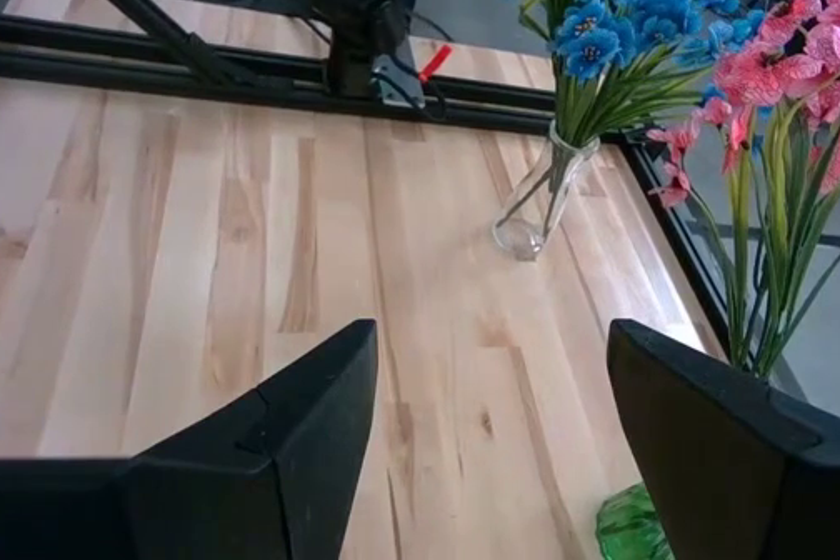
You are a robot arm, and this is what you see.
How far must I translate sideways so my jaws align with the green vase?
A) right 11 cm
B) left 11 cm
A
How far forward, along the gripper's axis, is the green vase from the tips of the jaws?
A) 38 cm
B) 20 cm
B
